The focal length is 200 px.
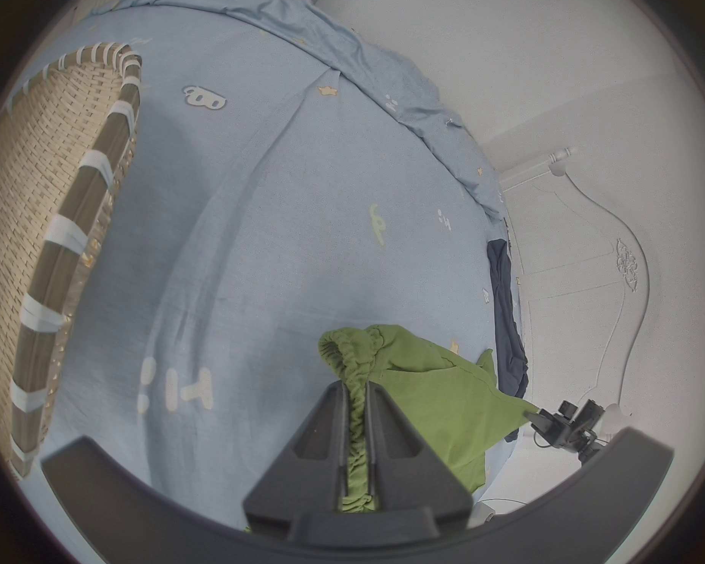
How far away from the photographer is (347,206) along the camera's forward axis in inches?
7.85

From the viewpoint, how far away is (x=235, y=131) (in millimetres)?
136

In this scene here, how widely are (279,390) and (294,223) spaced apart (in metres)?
0.130

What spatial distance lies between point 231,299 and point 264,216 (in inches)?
2.69

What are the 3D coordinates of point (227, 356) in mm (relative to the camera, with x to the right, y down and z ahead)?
(-79, 47, 108)

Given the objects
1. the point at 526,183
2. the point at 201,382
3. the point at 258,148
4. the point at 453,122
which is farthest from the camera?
the point at 526,183

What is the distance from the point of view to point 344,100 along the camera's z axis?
9.75 inches

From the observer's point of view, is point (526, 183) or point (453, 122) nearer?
point (453, 122)

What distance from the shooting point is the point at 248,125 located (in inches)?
5.69

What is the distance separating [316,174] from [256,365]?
0.179 metres

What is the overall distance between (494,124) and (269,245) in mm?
1831

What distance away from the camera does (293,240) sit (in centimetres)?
15.4

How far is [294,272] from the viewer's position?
0.491 ft

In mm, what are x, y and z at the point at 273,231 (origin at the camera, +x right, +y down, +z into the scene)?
(-62, -39, 145)

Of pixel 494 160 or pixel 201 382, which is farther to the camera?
pixel 494 160

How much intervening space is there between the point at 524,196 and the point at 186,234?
1.359 meters

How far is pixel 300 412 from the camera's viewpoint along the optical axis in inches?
5.02

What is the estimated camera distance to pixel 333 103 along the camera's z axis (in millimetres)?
229

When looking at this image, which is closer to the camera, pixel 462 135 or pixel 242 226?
pixel 242 226

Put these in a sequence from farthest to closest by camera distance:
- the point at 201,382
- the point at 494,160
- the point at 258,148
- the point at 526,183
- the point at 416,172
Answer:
the point at 494,160 > the point at 526,183 > the point at 416,172 > the point at 258,148 > the point at 201,382

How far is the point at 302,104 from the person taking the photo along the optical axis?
19.2 cm

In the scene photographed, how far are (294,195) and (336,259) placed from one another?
70mm

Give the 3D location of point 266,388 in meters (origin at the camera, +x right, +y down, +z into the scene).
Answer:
(-0.059, 0.072, 0.118)
